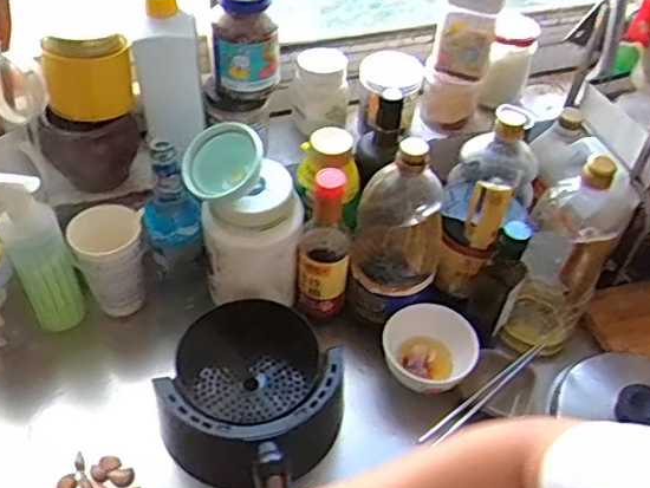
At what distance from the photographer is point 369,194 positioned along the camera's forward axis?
0.78 m

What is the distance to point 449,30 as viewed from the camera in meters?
0.83

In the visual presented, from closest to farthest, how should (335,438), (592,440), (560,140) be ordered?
(592,440) → (335,438) → (560,140)

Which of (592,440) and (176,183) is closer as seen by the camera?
(592,440)

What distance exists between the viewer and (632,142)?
980 millimetres

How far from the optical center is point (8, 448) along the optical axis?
1.06m

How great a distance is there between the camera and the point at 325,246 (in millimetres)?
820

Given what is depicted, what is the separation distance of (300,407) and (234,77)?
39.7 cm

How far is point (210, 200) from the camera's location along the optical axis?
0.78 meters

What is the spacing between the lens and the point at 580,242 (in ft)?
2.53

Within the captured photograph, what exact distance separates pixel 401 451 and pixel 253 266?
285 mm

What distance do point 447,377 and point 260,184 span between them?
1.059ft

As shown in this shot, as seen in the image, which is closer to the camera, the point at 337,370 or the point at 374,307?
the point at 337,370

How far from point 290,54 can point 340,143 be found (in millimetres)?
233

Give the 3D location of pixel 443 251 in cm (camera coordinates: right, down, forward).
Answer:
(15.0, 0.9, 83.5)

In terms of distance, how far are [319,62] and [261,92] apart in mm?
100

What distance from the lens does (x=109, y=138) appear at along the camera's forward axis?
2.664 ft

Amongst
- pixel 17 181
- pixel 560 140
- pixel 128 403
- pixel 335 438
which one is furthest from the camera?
pixel 128 403

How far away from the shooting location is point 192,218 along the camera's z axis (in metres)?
0.80

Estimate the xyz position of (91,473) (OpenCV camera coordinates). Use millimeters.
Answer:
(-261, 256, 744)

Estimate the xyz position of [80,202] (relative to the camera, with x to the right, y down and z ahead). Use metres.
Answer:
(-0.307, -0.052, 0.836)

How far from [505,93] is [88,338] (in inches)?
26.92

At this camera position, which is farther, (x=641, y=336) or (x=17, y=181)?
(x=641, y=336)
